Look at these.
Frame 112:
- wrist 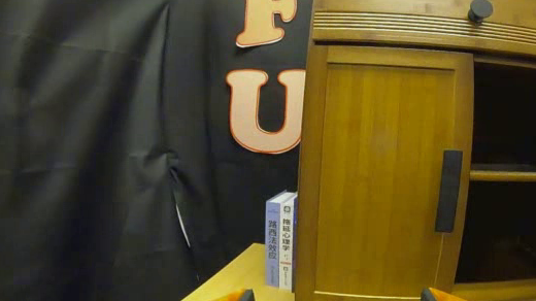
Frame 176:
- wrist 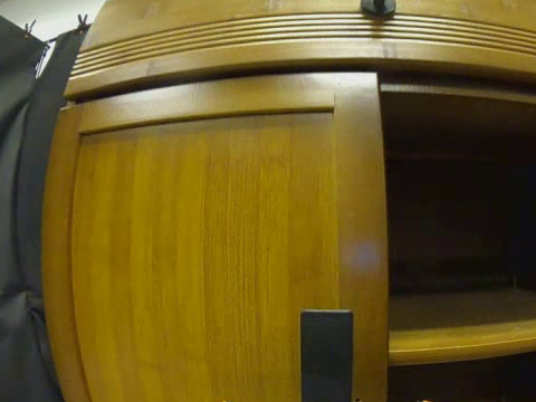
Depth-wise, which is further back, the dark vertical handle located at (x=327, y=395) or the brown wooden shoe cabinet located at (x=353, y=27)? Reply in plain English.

The brown wooden shoe cabinet is farther.

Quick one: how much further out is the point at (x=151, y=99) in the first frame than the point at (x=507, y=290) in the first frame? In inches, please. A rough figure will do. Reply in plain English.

26 inches behind.

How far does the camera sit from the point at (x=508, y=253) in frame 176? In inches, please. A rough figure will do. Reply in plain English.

The camera is 20 inches from the point at (x=508, y=253) in frame 176.

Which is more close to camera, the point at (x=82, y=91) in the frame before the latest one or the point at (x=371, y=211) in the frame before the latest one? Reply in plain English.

It's the point at (x=371, y=211) in the frame before the latest one.

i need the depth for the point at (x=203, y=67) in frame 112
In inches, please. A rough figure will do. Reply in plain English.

About 49 inches.

